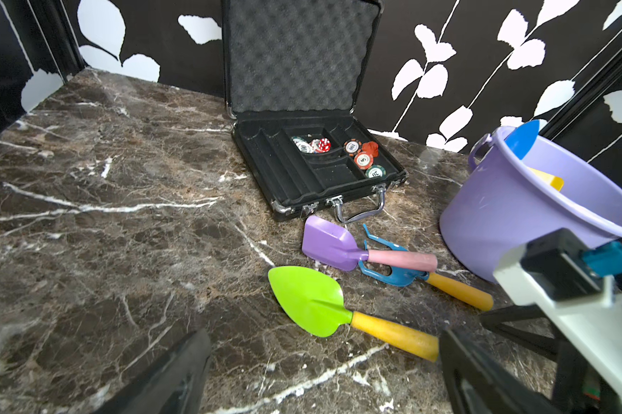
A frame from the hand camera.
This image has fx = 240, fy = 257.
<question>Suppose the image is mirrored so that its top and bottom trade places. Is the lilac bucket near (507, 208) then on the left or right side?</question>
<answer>right</answer>
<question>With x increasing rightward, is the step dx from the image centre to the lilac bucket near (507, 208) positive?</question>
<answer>yes</answer>
